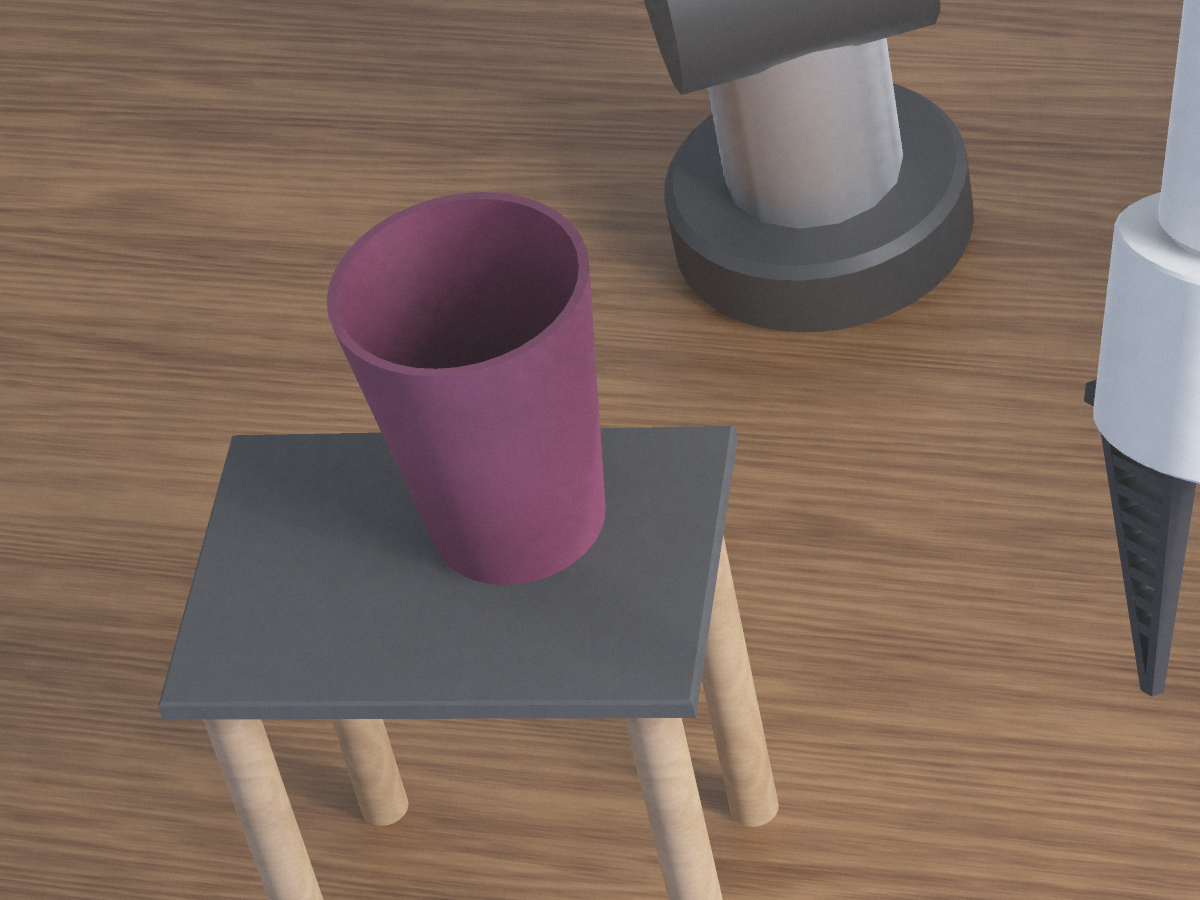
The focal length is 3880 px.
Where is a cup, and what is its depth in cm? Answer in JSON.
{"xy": [495, 420], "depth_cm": 110.7}
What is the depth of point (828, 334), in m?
1.476
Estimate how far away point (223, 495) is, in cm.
121.6
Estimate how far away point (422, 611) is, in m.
1.167
